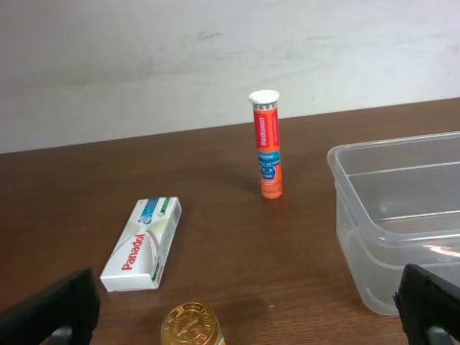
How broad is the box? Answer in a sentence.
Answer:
I'd say 0.055 m.
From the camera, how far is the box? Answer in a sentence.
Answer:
It's roughly 0.322 m from the lens.
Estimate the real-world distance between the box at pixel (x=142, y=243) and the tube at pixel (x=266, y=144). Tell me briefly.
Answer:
Close to 0.174 m.
